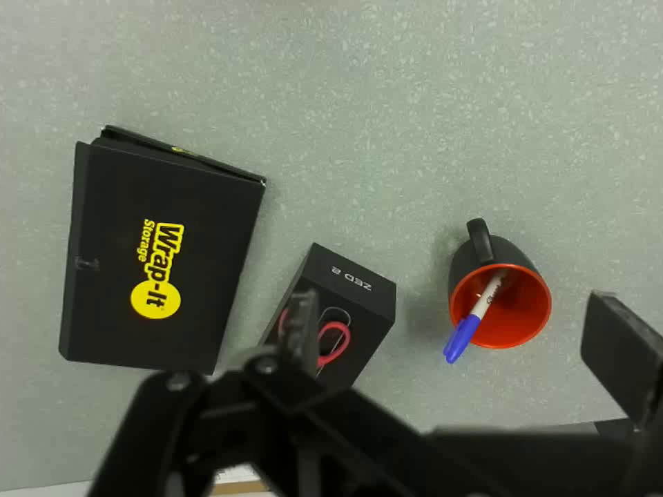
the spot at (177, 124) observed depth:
50.8 centimetres.
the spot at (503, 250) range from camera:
46.4 centimetres.
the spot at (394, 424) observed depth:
8.9 centimetres.
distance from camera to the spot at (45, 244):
58.9 centimetres.
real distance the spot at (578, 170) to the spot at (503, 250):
10.7 centimetres.
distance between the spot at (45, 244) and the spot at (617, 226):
61.4 centimetres.
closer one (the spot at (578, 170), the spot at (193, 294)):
The spot at (578, 170).
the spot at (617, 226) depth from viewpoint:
48.9 centimetres.
